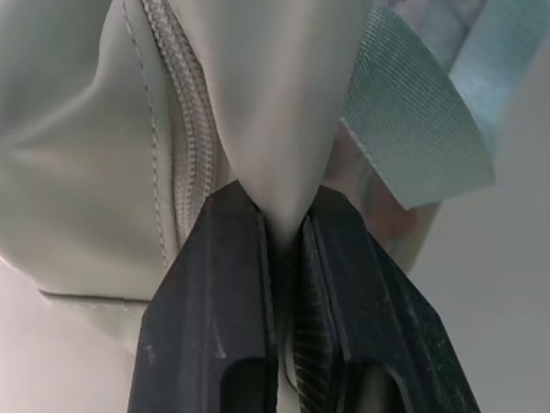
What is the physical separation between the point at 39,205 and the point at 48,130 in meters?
0.017

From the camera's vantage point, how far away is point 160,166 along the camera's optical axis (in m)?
0.101

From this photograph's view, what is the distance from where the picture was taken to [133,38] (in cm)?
9.3

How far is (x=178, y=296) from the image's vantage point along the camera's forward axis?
0.223 feet

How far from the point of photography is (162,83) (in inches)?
3.70

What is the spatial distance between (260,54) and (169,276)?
3.6 cm

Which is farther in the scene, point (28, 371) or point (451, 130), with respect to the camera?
point (28, 371)

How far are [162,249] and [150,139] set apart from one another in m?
0.024

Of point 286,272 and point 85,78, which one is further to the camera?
point 85,78

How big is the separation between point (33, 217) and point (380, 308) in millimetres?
75

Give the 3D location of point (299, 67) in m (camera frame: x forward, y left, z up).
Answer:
(0.079, -0.003, 0.019)

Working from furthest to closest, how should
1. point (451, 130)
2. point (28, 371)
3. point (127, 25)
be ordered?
point (28, 371)
point (451, 130)
point (127, 25)

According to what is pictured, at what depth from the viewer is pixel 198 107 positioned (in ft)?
0.304

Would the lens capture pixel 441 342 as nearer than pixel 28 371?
Yes

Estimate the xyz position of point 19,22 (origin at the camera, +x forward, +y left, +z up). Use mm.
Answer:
(106, 50, 36)

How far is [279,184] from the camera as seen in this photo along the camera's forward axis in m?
0.081

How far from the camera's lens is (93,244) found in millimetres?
116

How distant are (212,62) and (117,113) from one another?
0.022 m

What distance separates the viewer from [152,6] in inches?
3.65

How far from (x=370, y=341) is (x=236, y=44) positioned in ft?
0.154

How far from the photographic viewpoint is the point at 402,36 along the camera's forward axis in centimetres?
10.3

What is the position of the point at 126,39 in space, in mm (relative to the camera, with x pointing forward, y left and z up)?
(94, 25, 29)

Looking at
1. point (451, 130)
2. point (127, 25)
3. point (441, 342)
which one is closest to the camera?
point (441, 342)
